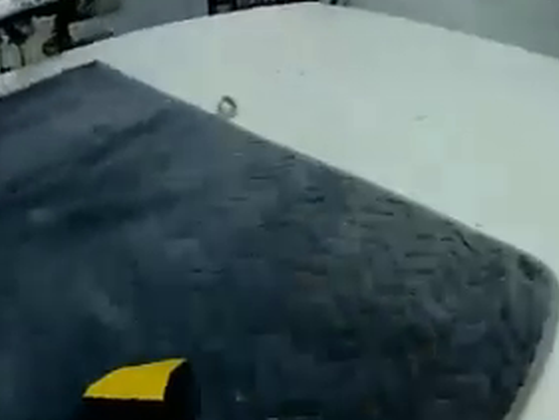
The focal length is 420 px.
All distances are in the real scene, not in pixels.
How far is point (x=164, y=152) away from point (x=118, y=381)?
about 0.302 meters

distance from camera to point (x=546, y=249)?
about 0.251 meters

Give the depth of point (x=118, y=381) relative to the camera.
about 0.098 meters

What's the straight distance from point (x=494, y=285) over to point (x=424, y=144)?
about 0.198 meters

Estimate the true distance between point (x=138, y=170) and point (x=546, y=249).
about 0.330 meters

